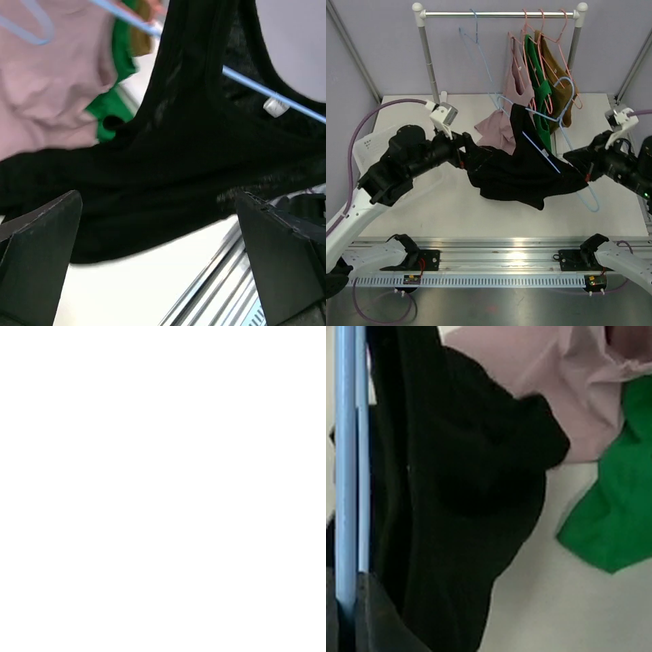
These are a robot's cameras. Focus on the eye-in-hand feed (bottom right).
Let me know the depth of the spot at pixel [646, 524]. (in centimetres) 56.5cm
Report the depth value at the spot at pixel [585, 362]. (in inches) 22.1in
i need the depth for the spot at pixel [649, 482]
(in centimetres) 56.4cm
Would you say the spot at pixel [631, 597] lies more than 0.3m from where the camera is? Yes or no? yes
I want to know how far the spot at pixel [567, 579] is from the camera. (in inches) 22.6in
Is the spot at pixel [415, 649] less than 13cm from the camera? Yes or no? yes
